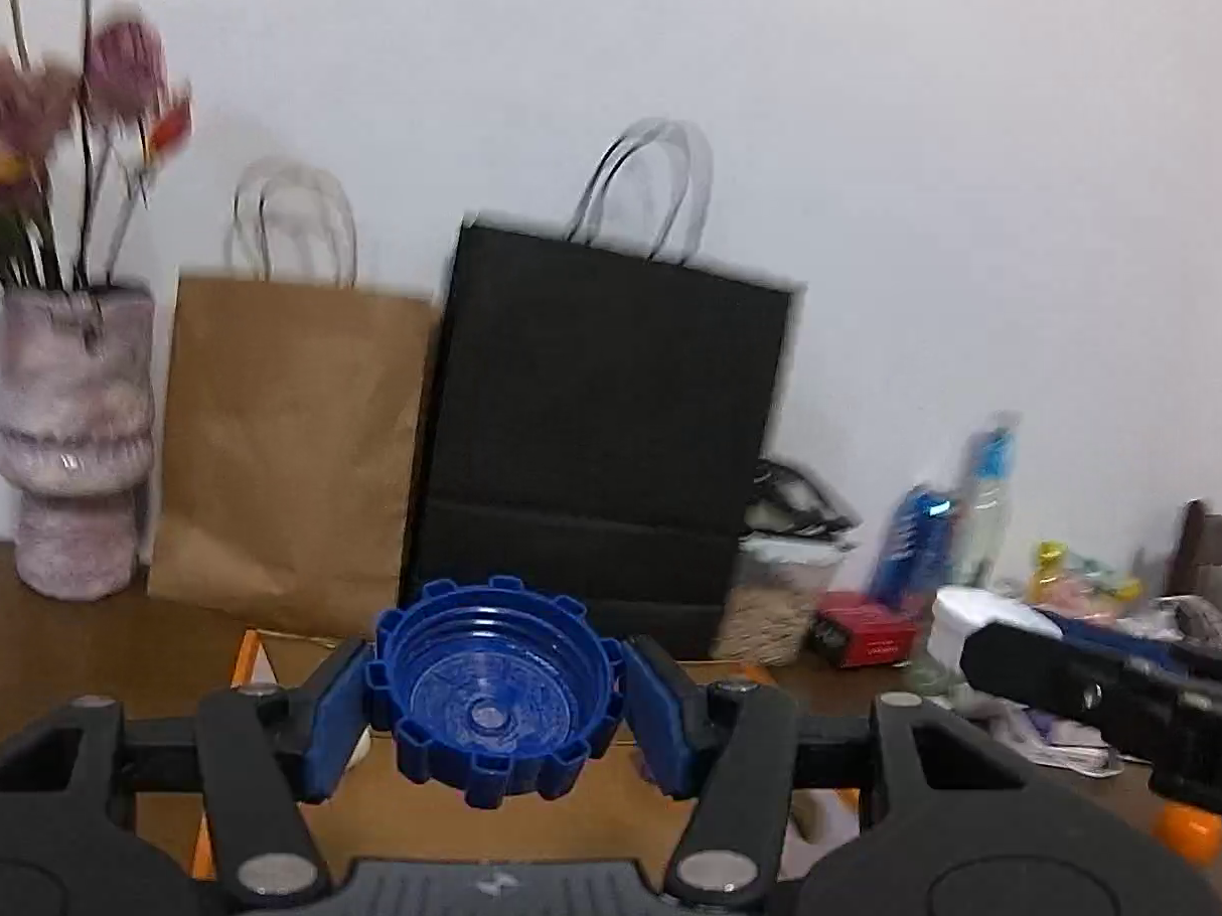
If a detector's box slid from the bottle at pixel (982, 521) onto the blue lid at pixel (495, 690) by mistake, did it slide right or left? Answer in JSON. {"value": "left"}
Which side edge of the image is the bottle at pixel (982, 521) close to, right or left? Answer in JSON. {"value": "right"}
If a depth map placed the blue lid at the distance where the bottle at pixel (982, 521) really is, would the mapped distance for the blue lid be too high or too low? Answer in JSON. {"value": "too high"}
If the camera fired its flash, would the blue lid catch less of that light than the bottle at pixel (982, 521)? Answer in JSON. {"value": "no"}
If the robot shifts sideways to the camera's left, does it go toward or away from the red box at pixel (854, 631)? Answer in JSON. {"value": "away from"}
